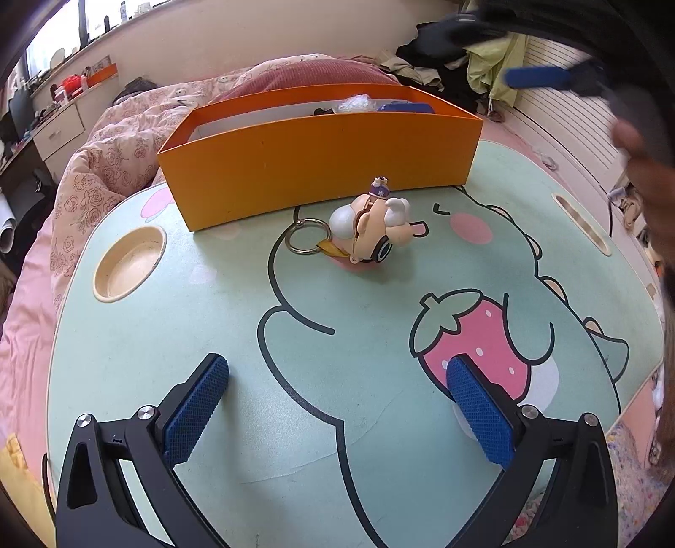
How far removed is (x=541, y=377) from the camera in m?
0.10

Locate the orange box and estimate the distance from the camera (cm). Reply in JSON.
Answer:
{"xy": [321, 169], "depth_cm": 15.9}

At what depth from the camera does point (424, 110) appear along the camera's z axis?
0.19 m

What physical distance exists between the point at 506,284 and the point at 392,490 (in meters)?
0.14

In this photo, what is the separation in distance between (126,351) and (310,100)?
267 mm

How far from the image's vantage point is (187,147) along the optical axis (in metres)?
0.12

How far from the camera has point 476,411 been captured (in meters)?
0.08

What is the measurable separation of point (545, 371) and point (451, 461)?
7.7cm

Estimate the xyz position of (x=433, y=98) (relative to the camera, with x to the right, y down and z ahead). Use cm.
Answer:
(9.7, -18.3, 19.8)

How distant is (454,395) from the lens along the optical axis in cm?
9.8

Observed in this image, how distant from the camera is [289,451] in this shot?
0.09 metres

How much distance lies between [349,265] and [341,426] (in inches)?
3.51

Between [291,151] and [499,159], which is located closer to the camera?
[291,151]

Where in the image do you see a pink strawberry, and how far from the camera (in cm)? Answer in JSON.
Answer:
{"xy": [477, 337], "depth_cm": 12.2}

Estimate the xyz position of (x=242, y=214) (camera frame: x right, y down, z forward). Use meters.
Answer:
(-0.066, -0.048, 0.170)

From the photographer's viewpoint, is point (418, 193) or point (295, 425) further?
point (418, 193)

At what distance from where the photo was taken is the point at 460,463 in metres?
0.08

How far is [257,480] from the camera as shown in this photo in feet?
0.27

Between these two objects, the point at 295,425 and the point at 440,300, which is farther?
the point at 440,300

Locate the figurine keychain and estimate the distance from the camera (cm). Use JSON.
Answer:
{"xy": [376, 230], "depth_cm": 12.3}

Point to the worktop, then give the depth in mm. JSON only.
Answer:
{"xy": [169, 358], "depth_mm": 114}

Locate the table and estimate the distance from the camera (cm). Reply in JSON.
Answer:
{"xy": [169, 337], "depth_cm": 12.1}
